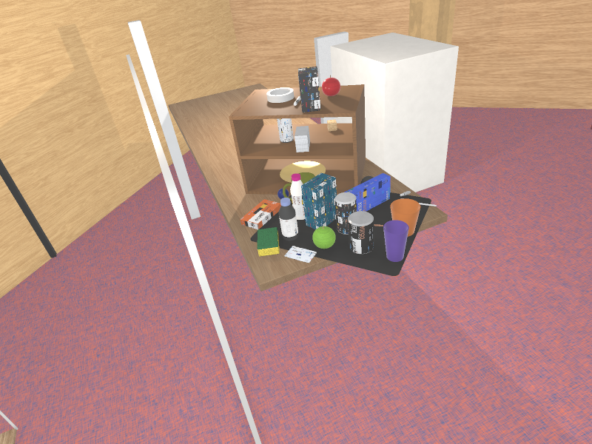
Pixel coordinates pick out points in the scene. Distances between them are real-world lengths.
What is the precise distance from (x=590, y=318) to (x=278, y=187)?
1.639 m

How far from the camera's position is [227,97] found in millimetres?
2625

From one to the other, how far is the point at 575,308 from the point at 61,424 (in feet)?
8.165

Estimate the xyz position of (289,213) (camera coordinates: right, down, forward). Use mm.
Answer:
(-19, -26, 1221)

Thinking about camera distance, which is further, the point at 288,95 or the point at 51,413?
the point at 51,413

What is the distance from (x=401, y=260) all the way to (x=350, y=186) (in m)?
0.436

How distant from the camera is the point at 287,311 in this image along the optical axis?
7.116ft

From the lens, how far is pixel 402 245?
3.600 feet

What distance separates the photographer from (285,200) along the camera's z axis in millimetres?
1215

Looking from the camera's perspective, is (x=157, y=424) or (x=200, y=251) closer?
(x=157, y=424)

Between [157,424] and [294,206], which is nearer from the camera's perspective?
[294,206]

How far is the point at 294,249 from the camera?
1.237 m

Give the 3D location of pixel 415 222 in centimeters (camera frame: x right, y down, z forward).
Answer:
(36.0, 0.1, 119.6)

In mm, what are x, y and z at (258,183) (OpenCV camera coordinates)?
(-149, -155, 1588)

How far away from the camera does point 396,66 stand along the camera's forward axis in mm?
2396

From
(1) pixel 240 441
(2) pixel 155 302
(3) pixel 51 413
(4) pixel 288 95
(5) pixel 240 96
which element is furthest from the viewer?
(5) pixel 240 96

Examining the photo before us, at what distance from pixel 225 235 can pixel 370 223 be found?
1845 millimetres

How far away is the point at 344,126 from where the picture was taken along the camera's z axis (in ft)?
5.168

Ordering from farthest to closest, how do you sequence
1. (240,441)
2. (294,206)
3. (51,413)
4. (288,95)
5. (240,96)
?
(240,96)
(51,413)
(240,441)
(288,95)
(294,206)

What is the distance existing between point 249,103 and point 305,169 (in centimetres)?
34.5

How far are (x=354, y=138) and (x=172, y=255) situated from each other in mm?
1806

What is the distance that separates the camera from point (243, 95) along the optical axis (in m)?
2.610

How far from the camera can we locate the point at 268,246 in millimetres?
1208
